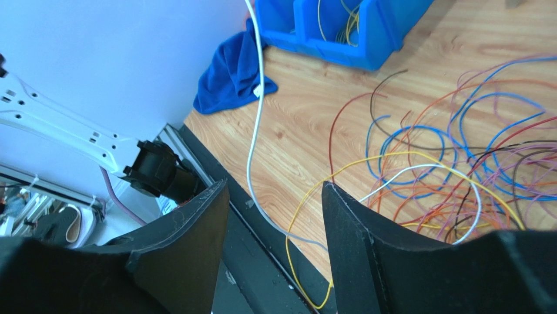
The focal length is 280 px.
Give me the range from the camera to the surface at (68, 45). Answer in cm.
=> approximately 62 centimetres
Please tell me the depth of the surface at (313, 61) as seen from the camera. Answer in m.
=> approximately 0.56 metres
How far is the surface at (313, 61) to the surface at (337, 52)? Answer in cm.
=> approximately 11 centimetres
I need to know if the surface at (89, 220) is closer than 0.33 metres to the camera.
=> no
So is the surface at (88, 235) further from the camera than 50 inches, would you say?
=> no
